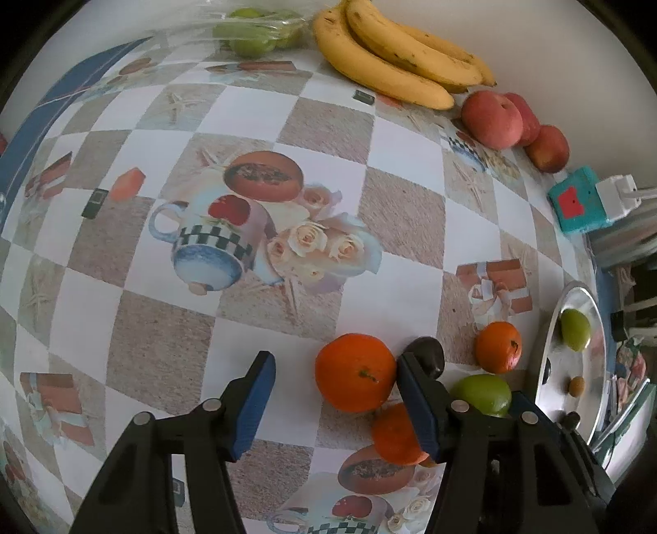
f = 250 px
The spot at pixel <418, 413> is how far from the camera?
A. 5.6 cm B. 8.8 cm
B.
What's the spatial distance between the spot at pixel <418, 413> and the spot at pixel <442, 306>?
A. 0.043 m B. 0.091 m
B.
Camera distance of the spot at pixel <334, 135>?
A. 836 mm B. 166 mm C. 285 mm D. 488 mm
B.
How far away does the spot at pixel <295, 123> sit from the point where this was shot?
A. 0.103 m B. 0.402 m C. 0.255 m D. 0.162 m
D.
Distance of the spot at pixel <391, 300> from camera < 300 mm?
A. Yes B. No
A.
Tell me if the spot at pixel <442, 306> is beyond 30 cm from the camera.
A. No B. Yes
A.
